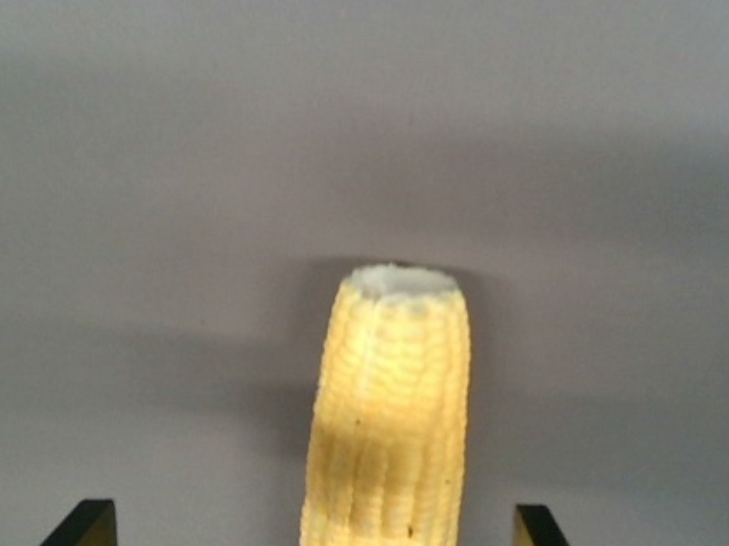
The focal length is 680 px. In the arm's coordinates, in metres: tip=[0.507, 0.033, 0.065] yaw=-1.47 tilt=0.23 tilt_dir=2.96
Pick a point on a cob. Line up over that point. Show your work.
Cob: pixel (382, 471)
Where the gripper would land: (331, 456)
Error right in the image ≈ 0.014 m
Error up in the image ≈ -0.002 m
Image right, in the arm's axes = (cos(yaw), sin(yaw)) = (cos(-1.47), sin(-1.47)) = (0.101, -0.995)
Image up, in the arm's axes = (-sin(yaw), cos(yaw)) = (0.995, 0.101)
Move = error right × image right + error up × image up = 0.014 × (0.101, -0.995) + (-0.002) × (0.995, 0.101) = (-0.001, -0.014) m
Target = tip + move = (0.507, 0.033) + (-0.001, -0.014) = (0.506, 0.019) m
Length of the move = √((-0.001)² + (-0.014)²) = 0.014 m
Lined up already (within 0.02 m)? 0.014 < 0.02, so yes
